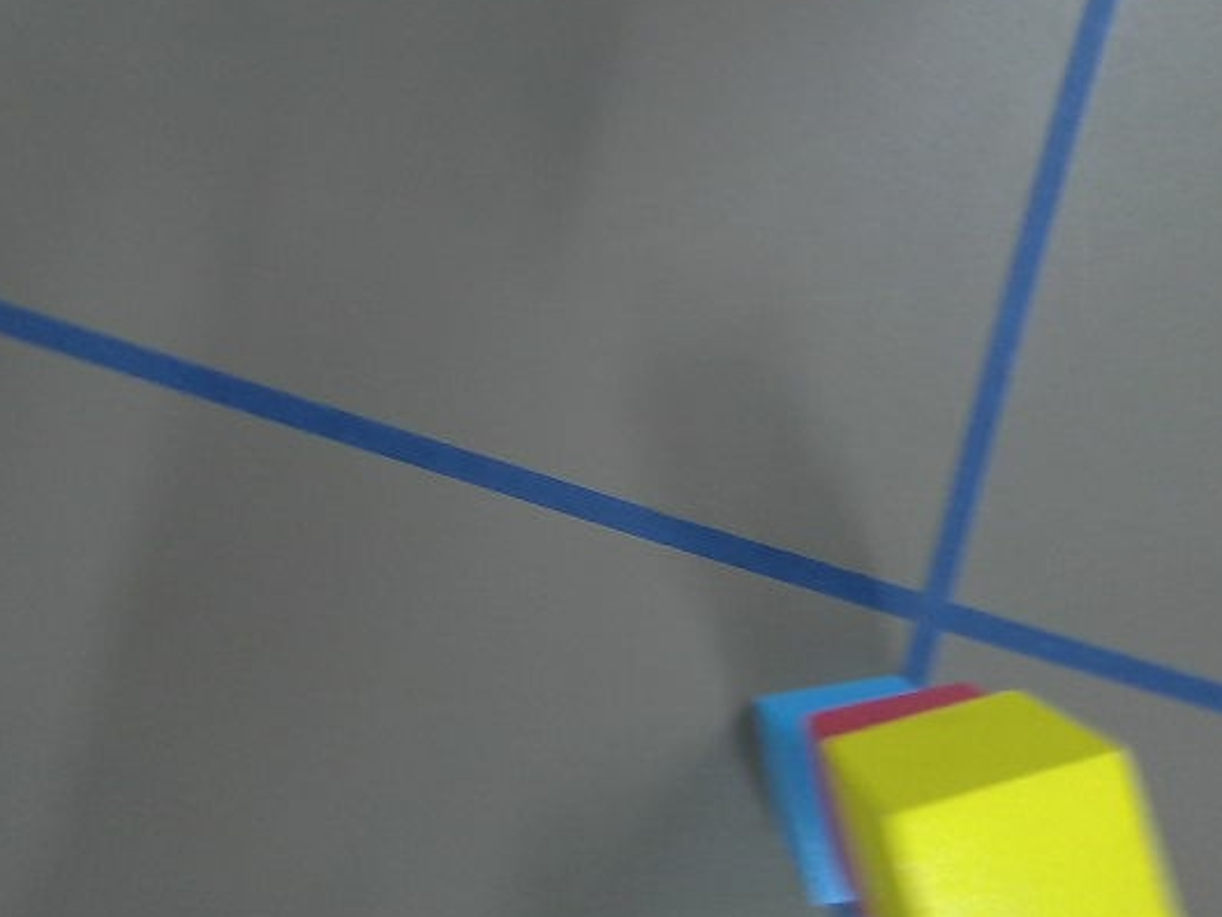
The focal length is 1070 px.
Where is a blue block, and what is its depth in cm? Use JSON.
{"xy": [784, 712], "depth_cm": 33.9}
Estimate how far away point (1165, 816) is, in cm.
36.6
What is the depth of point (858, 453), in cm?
35.7
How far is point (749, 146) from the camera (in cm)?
35.3
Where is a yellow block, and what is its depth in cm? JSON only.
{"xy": [999, 832], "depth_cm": 22.5}
